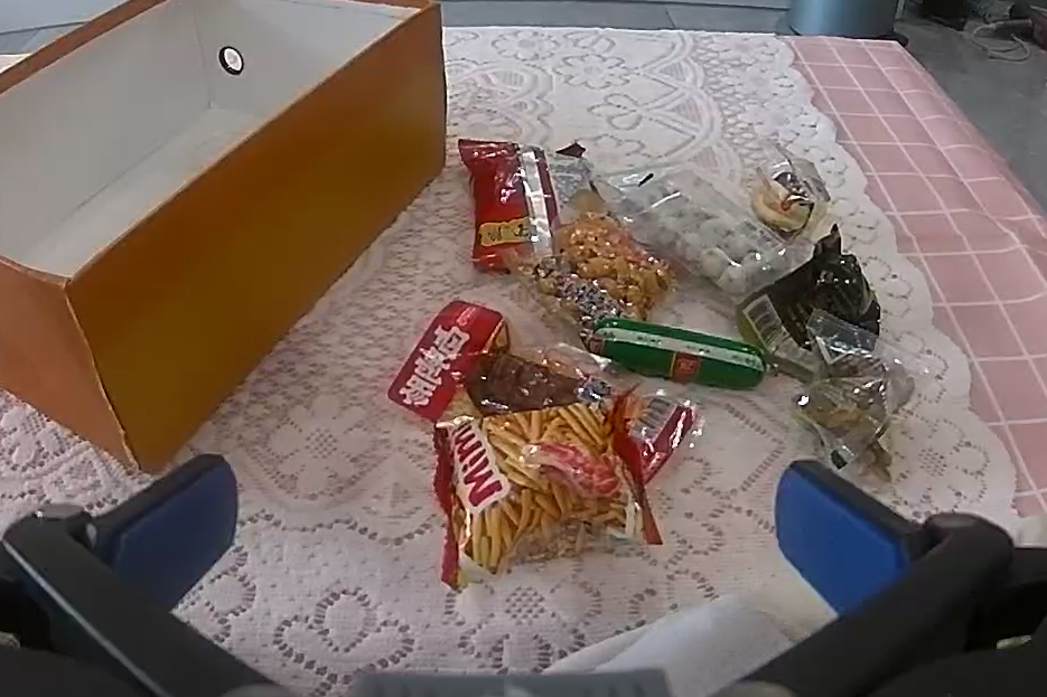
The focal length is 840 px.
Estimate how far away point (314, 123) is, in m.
0.398
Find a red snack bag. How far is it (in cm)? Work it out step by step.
Pixel: (524, 186)
Endpoints: (473, 205), (592, 192)
Apparent size = √((592 - 473)² + (205 - 192)²) = 120 px
Actual size ≈ 7.0 cm
Distance = focal length · actual size / apparent size = 840 · 7.0 / 120 = 49.0 cm
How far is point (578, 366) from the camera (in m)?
0.394
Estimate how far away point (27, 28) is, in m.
1.842
